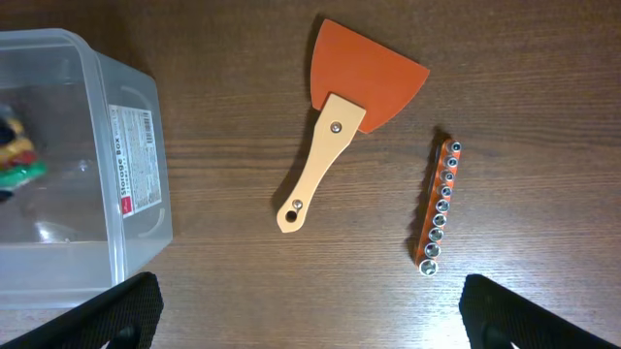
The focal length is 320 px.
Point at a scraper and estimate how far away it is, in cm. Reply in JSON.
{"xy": [335, 137], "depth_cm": 27.3}
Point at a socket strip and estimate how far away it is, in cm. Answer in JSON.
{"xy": [439, 207], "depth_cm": 27.2}
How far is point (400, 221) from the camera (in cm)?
29.4
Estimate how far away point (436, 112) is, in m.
0.280
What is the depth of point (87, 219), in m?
0.318
